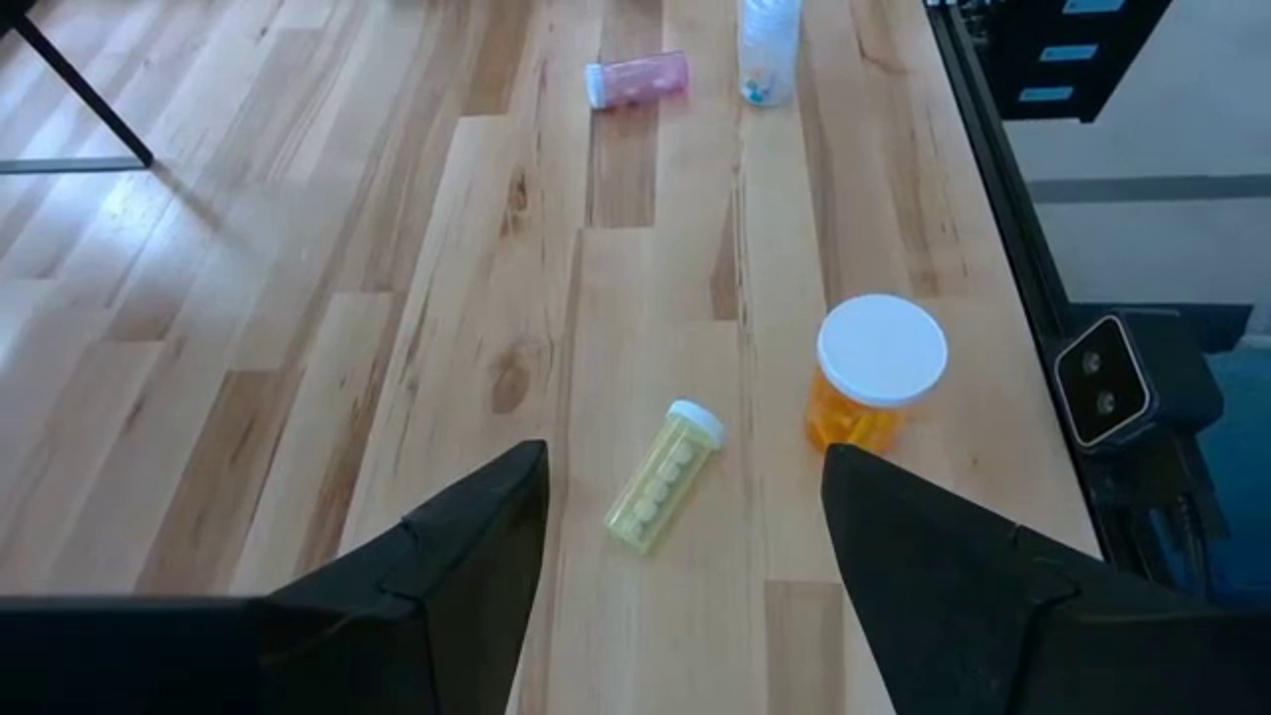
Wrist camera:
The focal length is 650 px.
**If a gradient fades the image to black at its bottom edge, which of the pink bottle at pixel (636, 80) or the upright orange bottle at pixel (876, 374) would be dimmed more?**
The upright orange bottle

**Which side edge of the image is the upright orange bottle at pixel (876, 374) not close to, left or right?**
Left

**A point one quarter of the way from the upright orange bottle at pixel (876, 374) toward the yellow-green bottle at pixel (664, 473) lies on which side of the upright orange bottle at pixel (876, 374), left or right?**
Left

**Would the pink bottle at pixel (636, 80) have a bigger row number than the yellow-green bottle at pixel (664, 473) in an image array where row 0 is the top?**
No

